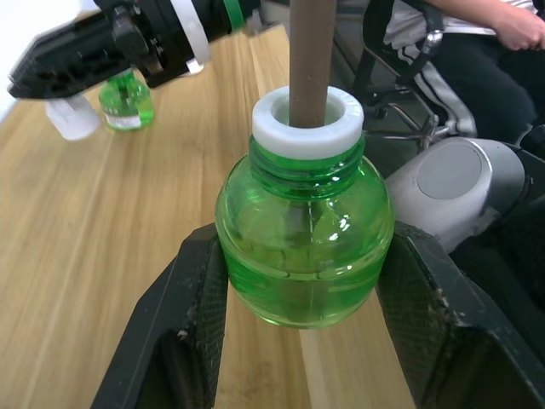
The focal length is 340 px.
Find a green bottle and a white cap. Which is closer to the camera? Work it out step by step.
Green bottle: pixel (305, 217), depth ≈ 6.9 cm
White cap: pixel (72, 115), depth ≈ 20.4 cm
Depths: 6.9 < 20.4
Closer to the camera: green bottle
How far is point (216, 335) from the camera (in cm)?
7.2
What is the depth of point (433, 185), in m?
0.304
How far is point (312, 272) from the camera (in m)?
0.071
